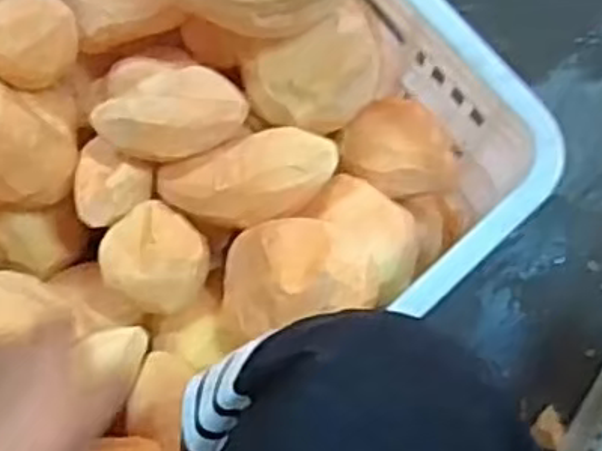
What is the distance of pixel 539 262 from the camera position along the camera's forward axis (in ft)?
2.611

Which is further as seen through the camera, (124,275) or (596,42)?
(596,42)

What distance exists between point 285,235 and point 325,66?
11.2 centimetres

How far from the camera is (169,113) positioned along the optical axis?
58.4 cm

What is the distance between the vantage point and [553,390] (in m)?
0.790

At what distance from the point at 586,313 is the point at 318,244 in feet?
1.150

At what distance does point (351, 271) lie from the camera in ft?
1.790

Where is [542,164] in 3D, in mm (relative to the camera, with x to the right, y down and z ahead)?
(140, -36, 535)

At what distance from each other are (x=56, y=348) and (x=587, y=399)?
47.3cm

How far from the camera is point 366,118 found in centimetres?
63.2

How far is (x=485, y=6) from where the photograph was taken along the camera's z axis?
86.6 centimetres

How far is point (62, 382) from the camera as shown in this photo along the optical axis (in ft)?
1.619

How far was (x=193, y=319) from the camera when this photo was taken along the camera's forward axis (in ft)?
2.044

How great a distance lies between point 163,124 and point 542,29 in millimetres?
434

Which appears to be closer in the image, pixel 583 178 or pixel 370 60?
pixel 370 60

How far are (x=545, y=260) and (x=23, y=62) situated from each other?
0.463 m

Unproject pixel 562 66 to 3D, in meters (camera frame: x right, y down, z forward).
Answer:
(0.238, -0.145, 0.838)

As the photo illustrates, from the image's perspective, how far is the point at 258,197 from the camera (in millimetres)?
588

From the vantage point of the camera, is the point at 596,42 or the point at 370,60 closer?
the point at 370,60

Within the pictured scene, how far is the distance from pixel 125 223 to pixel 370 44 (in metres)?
0.198

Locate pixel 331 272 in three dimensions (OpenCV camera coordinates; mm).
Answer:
(18, 28, 540)
